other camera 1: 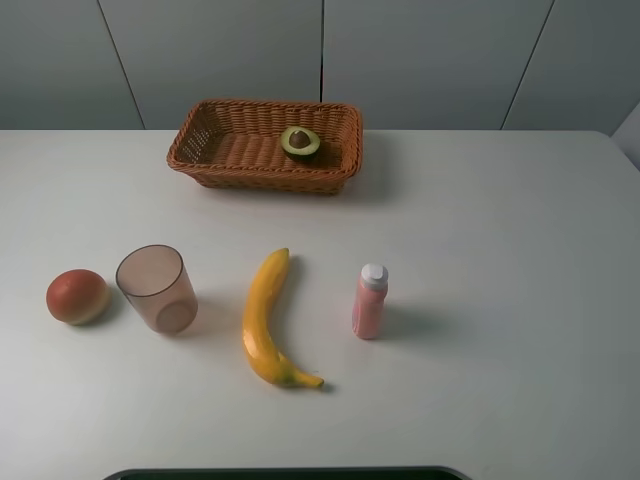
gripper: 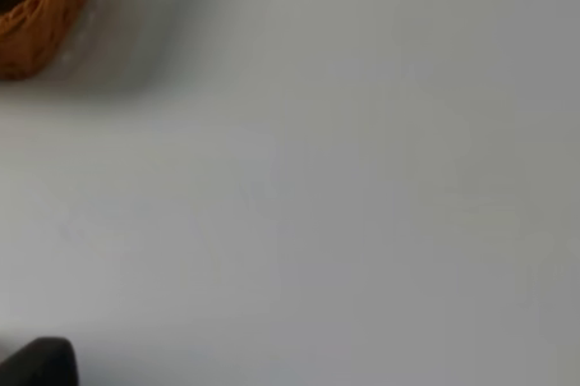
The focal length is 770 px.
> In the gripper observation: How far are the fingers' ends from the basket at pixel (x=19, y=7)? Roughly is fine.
17 inches
